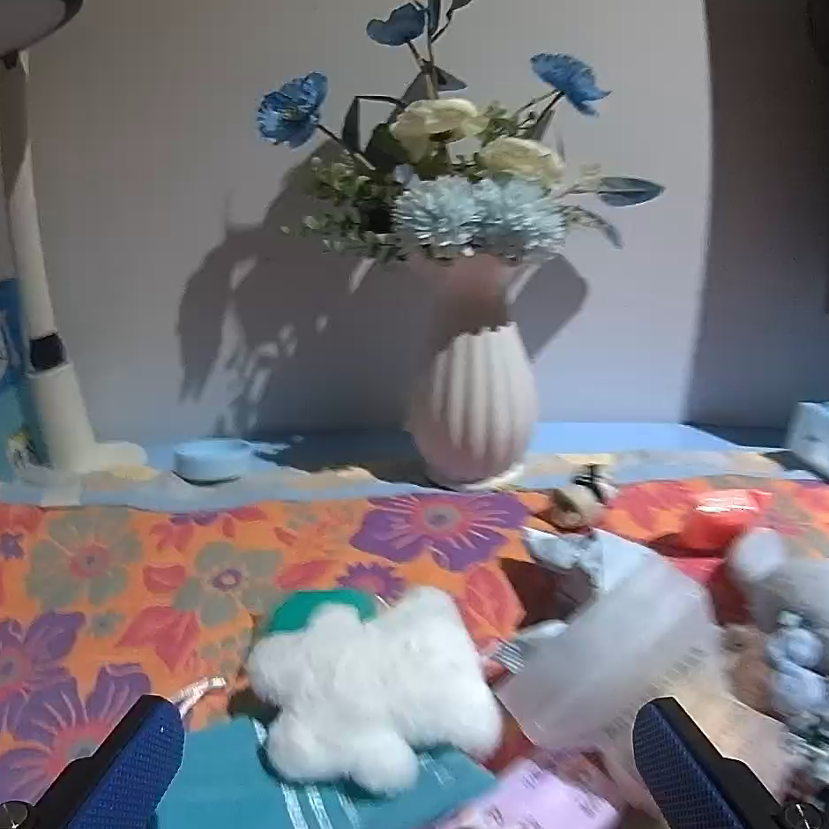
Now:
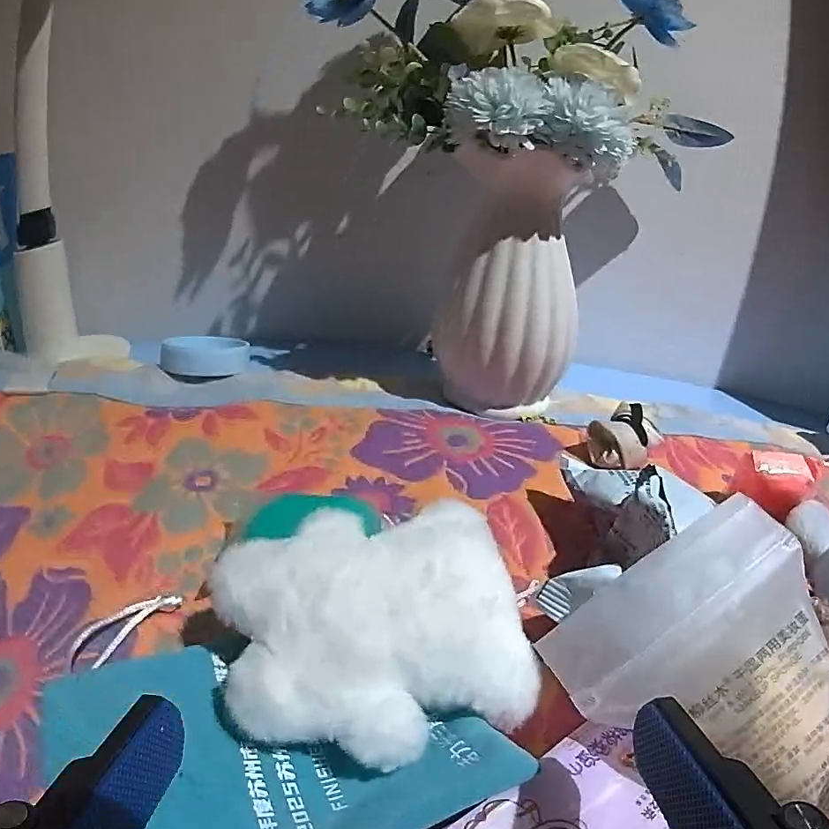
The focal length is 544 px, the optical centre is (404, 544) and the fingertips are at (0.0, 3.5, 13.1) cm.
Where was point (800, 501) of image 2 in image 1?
[745, 531]
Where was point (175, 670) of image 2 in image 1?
[225, 736]
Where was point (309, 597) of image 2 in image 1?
[322, 677]
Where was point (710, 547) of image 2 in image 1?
[629, 602]
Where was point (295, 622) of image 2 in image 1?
[313, 694]
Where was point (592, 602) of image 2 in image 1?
[537, 656]
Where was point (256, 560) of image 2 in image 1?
[280, 650]
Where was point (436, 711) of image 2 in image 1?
[423, 748]
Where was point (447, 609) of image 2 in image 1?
[423, 674]
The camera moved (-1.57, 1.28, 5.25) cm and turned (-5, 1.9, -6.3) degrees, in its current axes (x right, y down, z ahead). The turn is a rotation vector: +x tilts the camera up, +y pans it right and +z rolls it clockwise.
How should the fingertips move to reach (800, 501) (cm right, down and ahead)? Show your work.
Same point in image 1: (745, 531)
Lens distortion: too large to triangulate
Depth by eye: about 23.9 cm
Right of the camera: about 21.7 cm
Down from the camera: about -2.3 cm
Offset = (right, down, depth) - fingertips = (21.7, -2.3, 23.9) - (0.0, 3.5, 13.1) = (21.7, -5.8, 10.8) cm
Would the fingertips close on that exact spot? no
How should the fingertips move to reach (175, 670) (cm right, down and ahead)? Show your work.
Same point in image 1: (225, 736)
Lens distortion: too large to triangulate
Depth by eye: about 15.1 cm
Right of the camera: about -6.9 cm
Down from the camera: about 3.8 cm
Offset = (right, down, depth) - fingertips = (-6.9, 3.8, 15.1) - (0.0, 3.5, 13.1) = (-6.9, 0.3, 2.0) cm
Would the fingertips close on that exact spot? no
